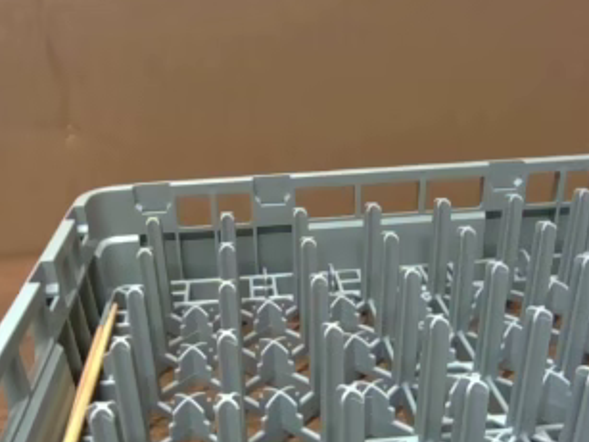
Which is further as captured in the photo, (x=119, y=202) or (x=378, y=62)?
(x=378, y=62)

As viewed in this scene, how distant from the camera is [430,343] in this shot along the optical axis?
318 millimetres

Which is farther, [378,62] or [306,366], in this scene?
[378,62]

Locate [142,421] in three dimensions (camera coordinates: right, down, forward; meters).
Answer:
(-0.079, 0.105, 0.315)

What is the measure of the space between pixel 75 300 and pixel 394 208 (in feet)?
0.915

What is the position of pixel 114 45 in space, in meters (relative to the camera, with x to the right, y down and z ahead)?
(-0.159, -0.154, 0.550)

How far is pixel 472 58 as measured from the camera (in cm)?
58.3

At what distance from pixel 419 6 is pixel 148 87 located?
249 mm

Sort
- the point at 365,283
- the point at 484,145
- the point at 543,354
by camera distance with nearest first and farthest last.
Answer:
the point at 543,354, the point at 365,283, the point at 484,145

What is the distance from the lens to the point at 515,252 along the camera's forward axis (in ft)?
1.661

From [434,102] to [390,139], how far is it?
0.168ft

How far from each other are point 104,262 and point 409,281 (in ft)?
0.785

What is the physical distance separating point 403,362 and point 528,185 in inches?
8.63

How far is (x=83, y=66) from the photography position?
1.820 feet

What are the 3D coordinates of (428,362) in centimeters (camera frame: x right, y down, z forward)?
(6.9, 7.3, 32.1)

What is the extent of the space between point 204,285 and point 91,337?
0.342ft

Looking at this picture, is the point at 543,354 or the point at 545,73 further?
the point at 545,73

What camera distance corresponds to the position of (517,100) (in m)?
0.602

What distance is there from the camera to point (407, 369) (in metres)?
0.379

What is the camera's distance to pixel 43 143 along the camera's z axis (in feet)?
1.896

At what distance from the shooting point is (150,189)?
19.17 inches

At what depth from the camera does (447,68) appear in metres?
0.585

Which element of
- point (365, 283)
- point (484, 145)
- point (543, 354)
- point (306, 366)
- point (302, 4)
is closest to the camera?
point (543, 354)
